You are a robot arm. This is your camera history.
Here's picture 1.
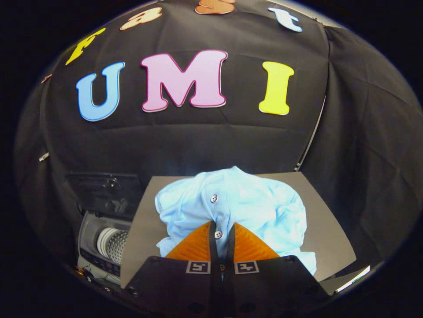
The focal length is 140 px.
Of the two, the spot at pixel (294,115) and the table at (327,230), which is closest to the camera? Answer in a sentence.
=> That's the table at (327,230).
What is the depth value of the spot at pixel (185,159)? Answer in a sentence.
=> That's 69.1 cm.
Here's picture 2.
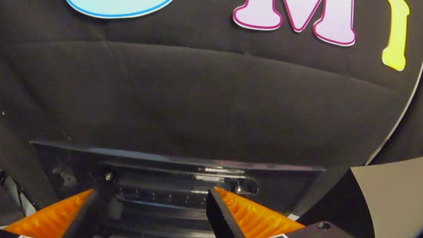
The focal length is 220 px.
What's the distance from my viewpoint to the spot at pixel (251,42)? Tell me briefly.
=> Close to 46.1 cm.
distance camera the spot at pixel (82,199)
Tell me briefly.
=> Estimated at 11.8 cm.
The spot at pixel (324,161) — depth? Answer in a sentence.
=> That's 72.4 cm.
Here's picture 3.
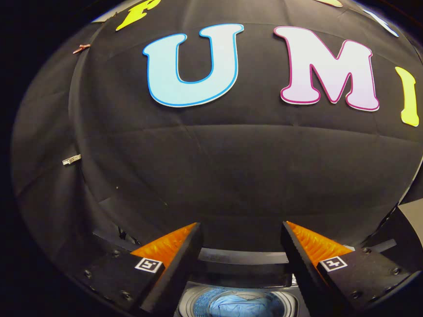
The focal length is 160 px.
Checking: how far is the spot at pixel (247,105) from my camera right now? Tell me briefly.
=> Somewhere near 39.8 cm.
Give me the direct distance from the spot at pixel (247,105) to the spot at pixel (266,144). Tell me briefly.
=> About 13.7 cm, straight-line.
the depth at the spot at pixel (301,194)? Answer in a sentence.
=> The spot at pixel (301,194) sits about 46.4 cm away.
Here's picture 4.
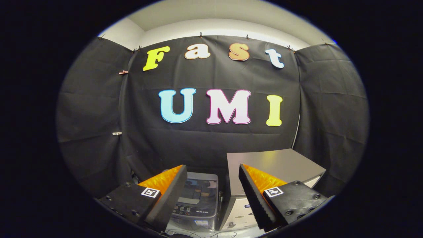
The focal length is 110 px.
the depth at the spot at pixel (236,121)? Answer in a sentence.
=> It's 84.2 cm away.
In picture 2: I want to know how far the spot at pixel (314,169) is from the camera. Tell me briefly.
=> About 23.8 cm.
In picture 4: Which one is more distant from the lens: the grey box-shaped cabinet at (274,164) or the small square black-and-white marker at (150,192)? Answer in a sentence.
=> It would be the grey box-shaped cabinet.
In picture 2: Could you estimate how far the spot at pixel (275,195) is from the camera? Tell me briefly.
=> Maybe 25.6 cm.
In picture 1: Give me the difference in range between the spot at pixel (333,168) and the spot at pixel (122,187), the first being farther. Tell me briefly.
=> Close to 22.7 cm.
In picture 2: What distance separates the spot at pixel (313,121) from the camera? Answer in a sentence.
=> It's 60.3 cm away.
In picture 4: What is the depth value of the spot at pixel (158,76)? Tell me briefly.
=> Maybe 79.3 cm.
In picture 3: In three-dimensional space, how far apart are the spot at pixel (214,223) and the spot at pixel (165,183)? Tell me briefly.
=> 26.9 cm or so.
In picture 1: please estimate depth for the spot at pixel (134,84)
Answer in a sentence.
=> The spot at pixel (134,84) sits about 46.8 cm away.
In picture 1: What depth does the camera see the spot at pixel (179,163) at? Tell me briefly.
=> Maybe 70.3 cm.
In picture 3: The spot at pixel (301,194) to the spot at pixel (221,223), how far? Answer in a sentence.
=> I get 34.3 cm.
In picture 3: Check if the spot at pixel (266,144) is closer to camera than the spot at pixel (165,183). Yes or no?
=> Yes
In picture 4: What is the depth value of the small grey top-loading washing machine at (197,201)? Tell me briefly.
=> 35.7 cm, roughly.
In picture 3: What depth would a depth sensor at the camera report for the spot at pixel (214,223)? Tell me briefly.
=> Roughly 60.9 cm from the viewpoint.
